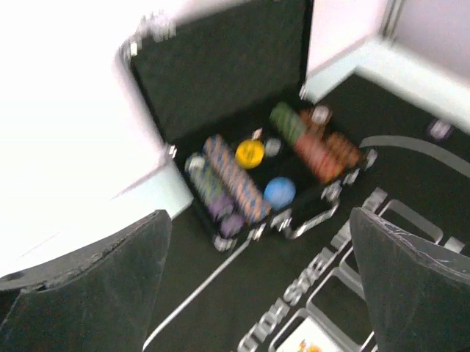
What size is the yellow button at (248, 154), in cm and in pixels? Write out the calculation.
Real size ≈ 5.1 cm
Opposite edges: (236, 154), (264, 154)
Size in the image = 264 - 236 = 28 px
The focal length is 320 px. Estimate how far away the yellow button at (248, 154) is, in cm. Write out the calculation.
Depth = focal length × real size / size in the image = 320 × 5.1 / 28 = 58.3 cm
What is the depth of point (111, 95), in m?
0.43
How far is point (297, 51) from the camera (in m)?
0.56
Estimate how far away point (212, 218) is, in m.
0.49
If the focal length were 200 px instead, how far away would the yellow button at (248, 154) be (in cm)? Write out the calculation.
Depth = focal length × real size / size in the image = 200 × 5.1 / 28 = 36.4 cm
